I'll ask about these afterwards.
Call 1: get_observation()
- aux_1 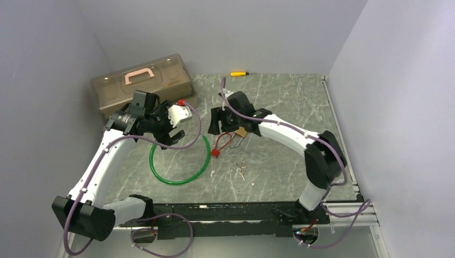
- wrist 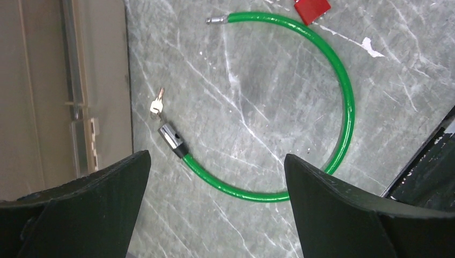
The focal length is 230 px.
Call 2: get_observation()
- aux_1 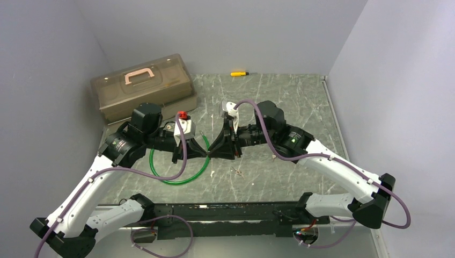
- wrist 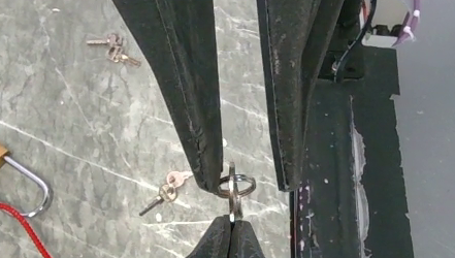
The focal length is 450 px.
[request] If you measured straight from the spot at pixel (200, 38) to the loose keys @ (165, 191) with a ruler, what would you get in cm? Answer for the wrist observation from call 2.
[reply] 34.5
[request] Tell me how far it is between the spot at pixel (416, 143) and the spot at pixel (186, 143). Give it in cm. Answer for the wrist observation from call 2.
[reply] 43.3
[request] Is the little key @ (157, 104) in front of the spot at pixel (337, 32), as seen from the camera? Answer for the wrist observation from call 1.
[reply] no
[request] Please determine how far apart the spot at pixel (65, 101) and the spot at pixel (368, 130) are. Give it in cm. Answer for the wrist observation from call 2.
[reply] 33.8
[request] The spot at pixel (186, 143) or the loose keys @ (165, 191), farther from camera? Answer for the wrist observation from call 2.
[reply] loose keys @ (165, 191)
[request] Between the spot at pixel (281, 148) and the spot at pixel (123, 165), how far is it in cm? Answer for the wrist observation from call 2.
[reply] 37.9
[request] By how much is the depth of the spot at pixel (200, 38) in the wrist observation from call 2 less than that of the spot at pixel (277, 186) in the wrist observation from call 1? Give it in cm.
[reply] 22.4
